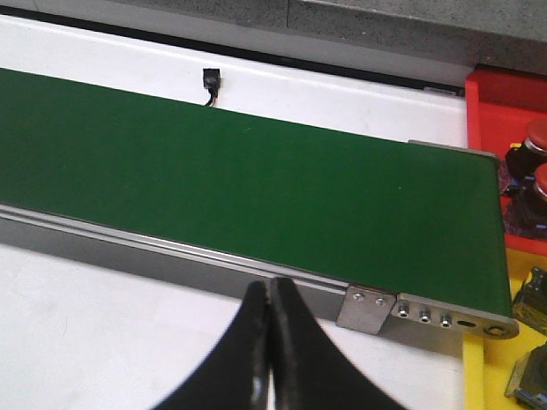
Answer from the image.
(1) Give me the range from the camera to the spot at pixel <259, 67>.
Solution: 0.557 m
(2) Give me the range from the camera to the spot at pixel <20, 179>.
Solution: 0.348 m
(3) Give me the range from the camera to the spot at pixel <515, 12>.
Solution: 0.479 m
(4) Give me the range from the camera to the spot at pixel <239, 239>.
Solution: 0.321 m
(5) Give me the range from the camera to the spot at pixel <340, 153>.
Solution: 0.376 m
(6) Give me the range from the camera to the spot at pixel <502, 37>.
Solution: 0.455 m
